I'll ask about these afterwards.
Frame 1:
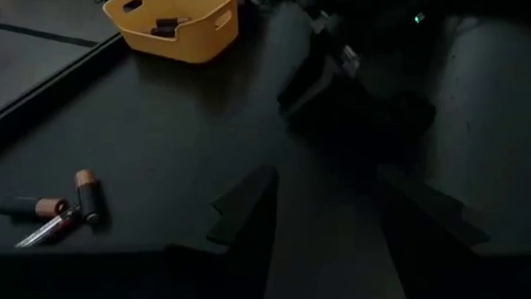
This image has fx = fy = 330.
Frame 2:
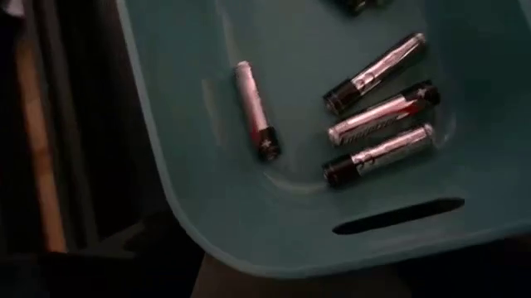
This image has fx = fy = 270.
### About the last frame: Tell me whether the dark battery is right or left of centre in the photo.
Right

